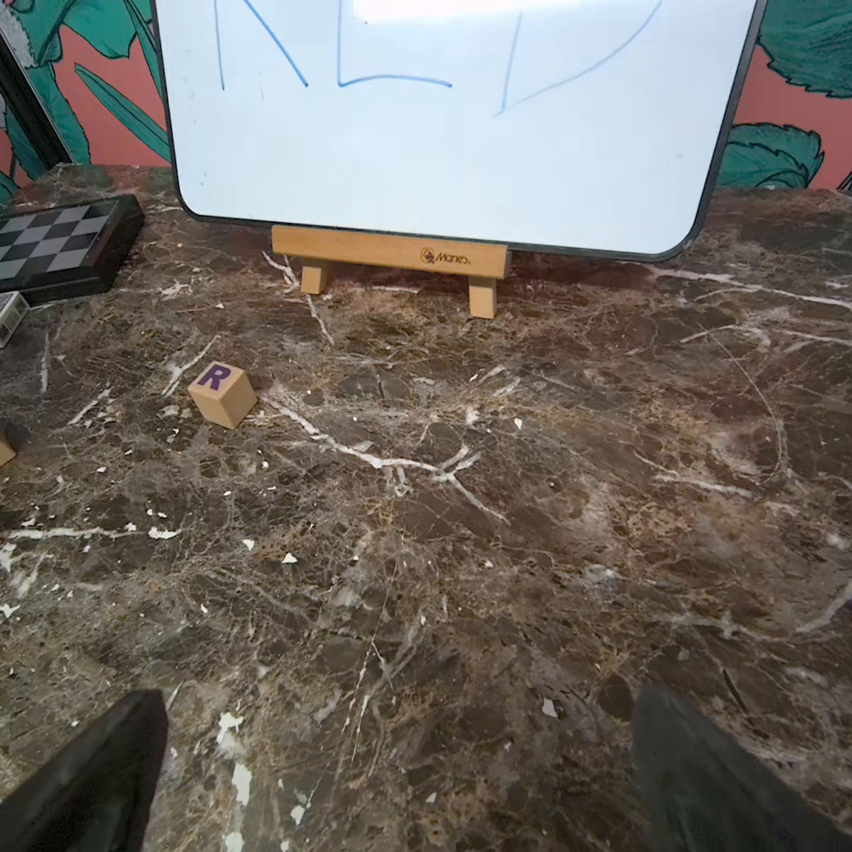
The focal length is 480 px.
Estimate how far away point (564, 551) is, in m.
0.256
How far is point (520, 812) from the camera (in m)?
0.192
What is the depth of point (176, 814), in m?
0.205
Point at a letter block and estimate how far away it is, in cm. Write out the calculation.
Position in the image: (224, 395)
Opposite edges: (203, 415), (245, 372)
Size in pixels = sqrt((245 - 203)**2 + (415 - 372)**2) = 60 px
True size ~ 4.1 cm
Depth = focal length * true size / size in pixels = 480 * 4.1 / 60 = 32.8 cm
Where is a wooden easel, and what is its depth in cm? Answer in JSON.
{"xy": [324, 246], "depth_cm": 38.2}
